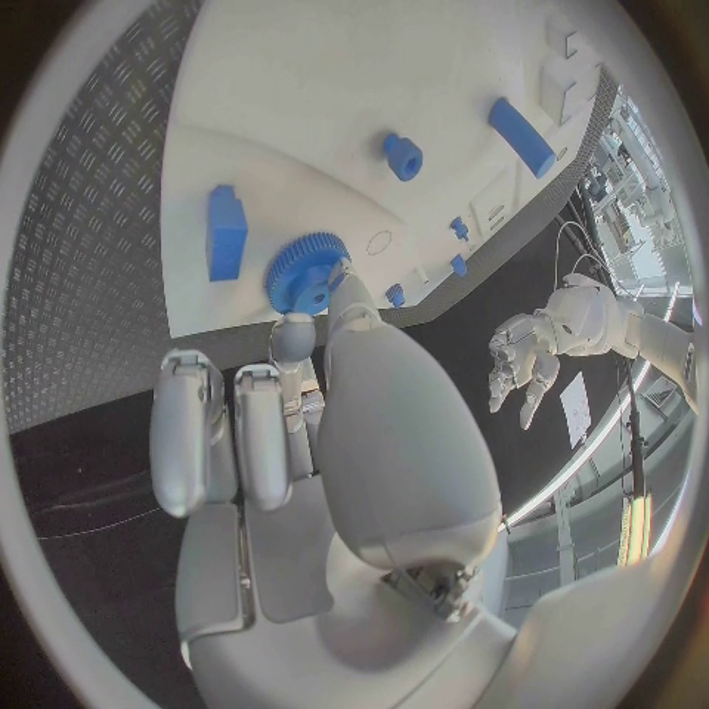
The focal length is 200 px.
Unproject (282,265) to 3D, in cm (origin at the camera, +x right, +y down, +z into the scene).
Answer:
(-3.8, -4.2, 11.1)

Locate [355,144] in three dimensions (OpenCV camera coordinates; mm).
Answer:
(3, -70, 65)

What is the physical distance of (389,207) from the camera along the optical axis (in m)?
0.116

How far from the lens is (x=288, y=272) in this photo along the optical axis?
0.371 ft

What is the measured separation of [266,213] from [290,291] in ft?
0.151

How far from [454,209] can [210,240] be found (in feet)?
0.645

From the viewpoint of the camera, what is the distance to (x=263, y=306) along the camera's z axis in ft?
0.482

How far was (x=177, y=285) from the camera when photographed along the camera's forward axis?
0.084m

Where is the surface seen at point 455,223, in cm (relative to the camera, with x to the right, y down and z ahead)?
(11.3, -11.0, 17.5)

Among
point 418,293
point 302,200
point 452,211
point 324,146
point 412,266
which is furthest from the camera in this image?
point 418,293

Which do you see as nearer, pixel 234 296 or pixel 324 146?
pixel 324 146

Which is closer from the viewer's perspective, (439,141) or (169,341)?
(439,141)

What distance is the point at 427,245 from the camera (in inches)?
7.76

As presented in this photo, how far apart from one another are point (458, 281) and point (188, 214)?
48.9 cm

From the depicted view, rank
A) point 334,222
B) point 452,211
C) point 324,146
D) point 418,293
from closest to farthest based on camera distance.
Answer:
point 324,146
point 334,222
point 452,211
point 418,293

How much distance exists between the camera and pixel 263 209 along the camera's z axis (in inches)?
3.19

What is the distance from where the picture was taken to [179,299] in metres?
0.091

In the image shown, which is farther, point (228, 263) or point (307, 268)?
point (307, 268)

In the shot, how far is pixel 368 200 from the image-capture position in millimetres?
109

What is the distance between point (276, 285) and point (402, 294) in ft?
0.571

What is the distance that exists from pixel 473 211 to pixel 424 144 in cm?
14.3

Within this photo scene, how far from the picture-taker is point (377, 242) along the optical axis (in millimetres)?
153

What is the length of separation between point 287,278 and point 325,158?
6.3 centimetres
